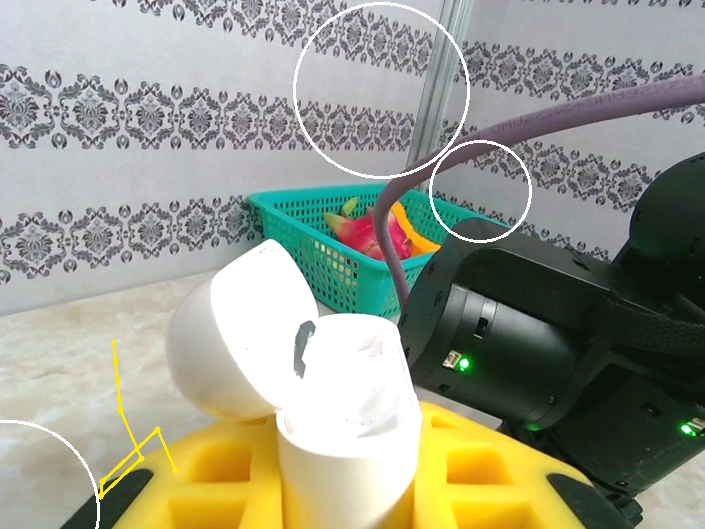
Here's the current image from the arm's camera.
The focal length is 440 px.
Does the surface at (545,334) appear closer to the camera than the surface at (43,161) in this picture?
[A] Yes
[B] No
A

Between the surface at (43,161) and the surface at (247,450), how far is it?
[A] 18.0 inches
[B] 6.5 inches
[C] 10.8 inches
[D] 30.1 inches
A

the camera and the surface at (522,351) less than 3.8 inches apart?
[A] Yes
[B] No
B

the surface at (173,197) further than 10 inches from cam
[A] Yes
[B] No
A

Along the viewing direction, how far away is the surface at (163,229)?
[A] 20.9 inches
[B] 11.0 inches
A

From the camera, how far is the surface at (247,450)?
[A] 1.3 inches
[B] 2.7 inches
B

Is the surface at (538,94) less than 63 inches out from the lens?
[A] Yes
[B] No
A

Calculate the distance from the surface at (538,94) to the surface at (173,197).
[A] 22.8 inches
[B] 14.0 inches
A

